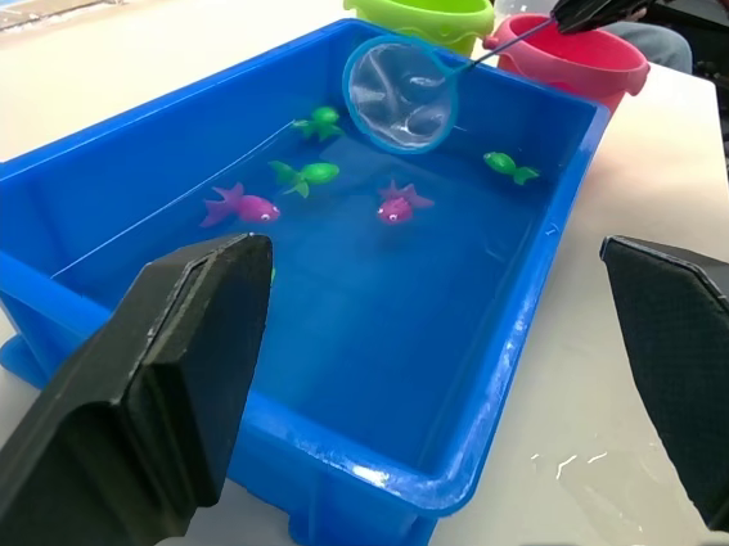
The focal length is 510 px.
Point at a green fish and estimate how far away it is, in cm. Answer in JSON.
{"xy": [502, 162], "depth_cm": 33.1}
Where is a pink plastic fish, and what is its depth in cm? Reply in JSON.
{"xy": [250, 207], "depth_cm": 27.6}
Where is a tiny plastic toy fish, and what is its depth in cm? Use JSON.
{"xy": [322, 123], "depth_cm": 33.7}
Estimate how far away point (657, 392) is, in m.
0.080
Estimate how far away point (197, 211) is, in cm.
26.1
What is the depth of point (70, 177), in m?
0.190
